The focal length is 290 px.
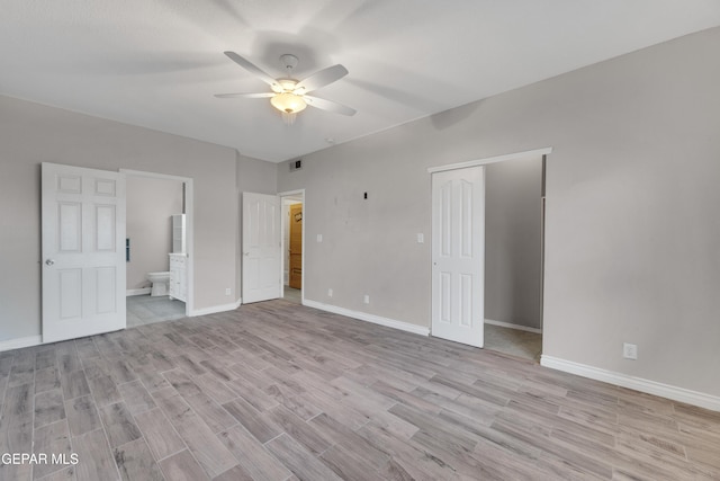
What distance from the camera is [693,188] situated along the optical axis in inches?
86.7

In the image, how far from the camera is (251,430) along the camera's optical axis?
188 centimetres

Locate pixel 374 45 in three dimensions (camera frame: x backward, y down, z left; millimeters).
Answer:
(-2293, -1543, -112)

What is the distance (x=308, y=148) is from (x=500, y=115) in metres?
3.01

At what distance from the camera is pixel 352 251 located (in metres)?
4.55

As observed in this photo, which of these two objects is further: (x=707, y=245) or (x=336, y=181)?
(x=336, y=181)

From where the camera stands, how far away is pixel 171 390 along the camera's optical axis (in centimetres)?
236

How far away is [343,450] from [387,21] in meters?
2.82

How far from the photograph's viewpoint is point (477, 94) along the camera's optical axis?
308 centimetres

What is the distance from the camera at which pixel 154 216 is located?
6.49 m

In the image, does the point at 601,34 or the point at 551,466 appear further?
the point at 601,34

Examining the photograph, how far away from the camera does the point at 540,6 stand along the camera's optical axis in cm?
190

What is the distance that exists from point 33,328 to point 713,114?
22.0ft

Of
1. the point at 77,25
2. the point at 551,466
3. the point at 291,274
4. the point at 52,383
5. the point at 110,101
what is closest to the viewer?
the point at 551,466

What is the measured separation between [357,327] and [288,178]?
3.20 meters

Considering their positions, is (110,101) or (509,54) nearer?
(509,54)

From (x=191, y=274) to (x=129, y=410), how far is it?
8.69 ft

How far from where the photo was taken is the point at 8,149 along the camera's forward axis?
3.15 meters

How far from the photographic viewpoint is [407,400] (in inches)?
88.4

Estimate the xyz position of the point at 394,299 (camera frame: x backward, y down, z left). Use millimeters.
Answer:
(-4031, 816, -478)

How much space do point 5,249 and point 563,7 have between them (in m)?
5.58

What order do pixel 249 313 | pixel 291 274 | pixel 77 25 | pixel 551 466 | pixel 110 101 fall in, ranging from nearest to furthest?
pixel 551 466 < pixel 77 25 < pixel 110 101 < pixel 249 313 < pixel 291 274

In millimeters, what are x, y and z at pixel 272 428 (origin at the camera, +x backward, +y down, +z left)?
(-1903, 1237, 574)
